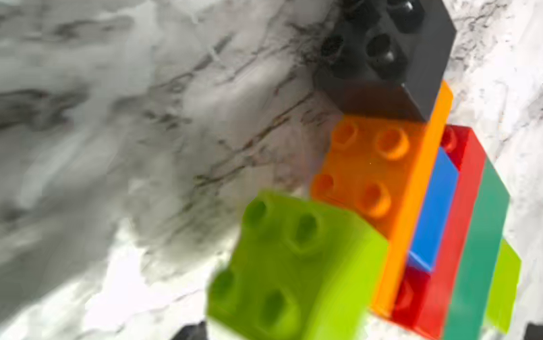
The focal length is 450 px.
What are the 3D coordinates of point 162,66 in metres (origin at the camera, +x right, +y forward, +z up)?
(-0.024, 0.108, 0.023)

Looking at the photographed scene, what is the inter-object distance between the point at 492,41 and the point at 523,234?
14.7 cm

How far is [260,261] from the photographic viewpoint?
0.097 metres

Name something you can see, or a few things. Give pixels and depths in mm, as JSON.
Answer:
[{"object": "lime brick", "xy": [299, 281], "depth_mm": 91}, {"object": "black brick", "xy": [386, 49], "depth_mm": 103}]

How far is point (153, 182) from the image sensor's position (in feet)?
0.385

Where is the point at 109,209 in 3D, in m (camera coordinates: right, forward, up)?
(-0.035, 0.113, -0.007)

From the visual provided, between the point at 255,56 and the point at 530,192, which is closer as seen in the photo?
the point at 255,56

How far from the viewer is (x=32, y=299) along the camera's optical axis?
111 mm

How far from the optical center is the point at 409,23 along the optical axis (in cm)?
10.6

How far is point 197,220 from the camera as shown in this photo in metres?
0.129

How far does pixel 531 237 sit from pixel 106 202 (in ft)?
0.938

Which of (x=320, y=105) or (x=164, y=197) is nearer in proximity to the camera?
(x=164, y=197)

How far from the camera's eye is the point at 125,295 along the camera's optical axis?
0.124m

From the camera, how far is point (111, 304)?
0.401ft

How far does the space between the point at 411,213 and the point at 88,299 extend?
76 mm

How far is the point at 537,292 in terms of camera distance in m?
0.334

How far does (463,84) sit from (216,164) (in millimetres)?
122

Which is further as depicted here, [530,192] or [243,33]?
[530,192]
